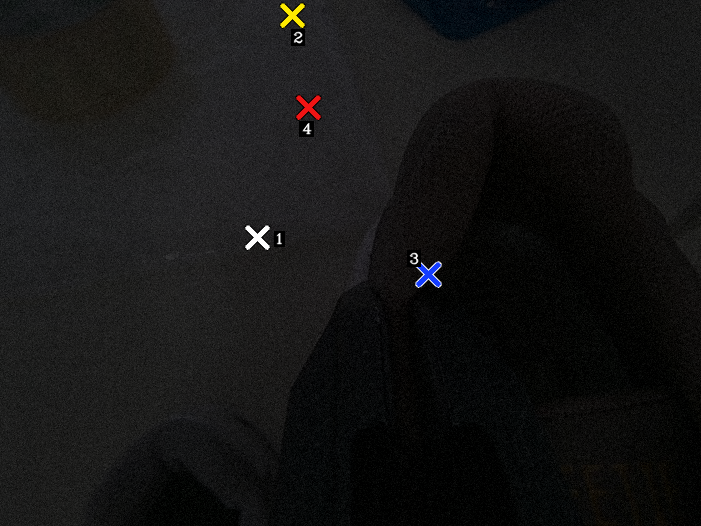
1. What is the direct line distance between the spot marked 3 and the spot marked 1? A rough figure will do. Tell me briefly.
Somewhere around 0.12 meters.
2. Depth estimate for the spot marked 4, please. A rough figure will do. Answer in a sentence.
The camera is 0.23 meters from the spot marked 4.
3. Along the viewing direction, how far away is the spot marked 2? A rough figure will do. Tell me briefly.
Roughly 0.26 meters from the viewpoint.
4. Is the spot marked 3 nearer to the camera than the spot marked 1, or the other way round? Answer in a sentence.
That's the spot marked 3.
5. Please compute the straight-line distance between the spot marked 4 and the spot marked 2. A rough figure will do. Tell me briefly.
0.08 meters or so.
